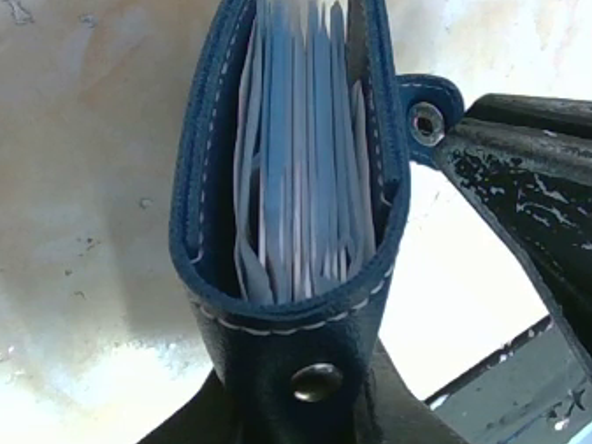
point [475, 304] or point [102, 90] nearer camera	Point [102, 90]
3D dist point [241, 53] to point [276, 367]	2 in
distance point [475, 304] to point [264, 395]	7 in
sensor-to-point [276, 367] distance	3 in
